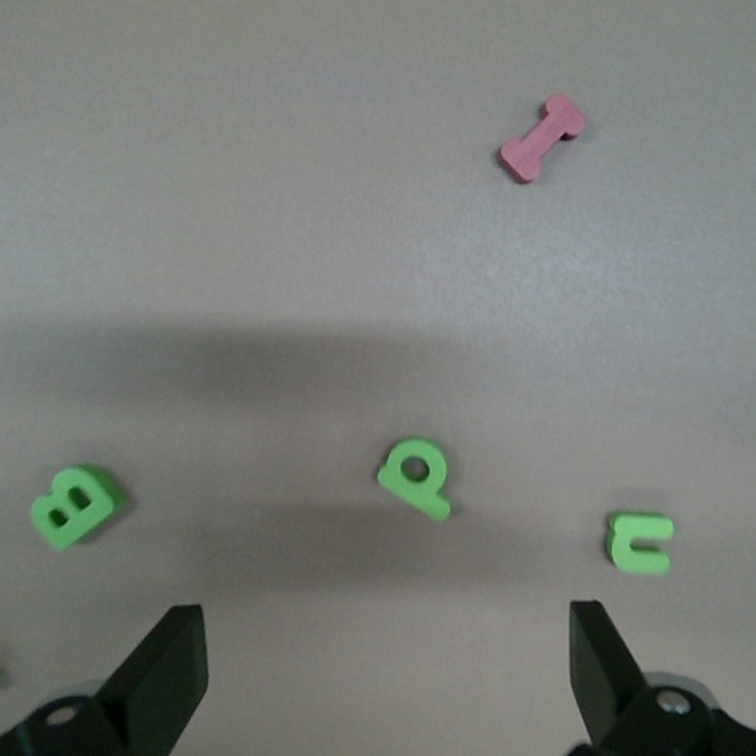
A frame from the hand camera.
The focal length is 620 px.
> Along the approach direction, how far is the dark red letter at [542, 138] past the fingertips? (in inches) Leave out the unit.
3.3
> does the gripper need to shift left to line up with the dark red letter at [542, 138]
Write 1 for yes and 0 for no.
0
